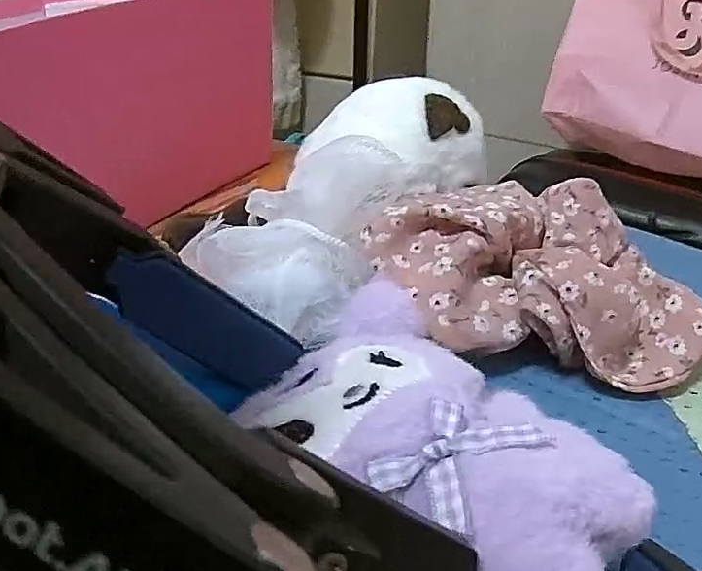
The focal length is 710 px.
Q: Is the distance from the camera to the plush located at x=494, y=496 greater than the distance to the pink box located at x=106, y=79? (yes/no)
A: No
Q: In this picture, how far from the camera is the spot at pixel x=365, y=569? Give it in inches. Just the number.
A: 3.8
Q: Check if the spot at pixel x=407, y=482 is closer to camera than the spot at pixel x=231, y=108. (yes/no)
A: Yes
Q: Say which is nearer to the lens: the spot at pixel x=96, y=216 or the spot at pixel x=250, y=166.
A: spot at pixel x=96, y=216
Q: Distance of the spot at pixel x=509, y=406 from the lens? Give it in inches. Just the number.
A: 6.2
Q: Camera distance of the spot at pixel x=201, y=314? Give it in inches. Just the number.
A: 6.8
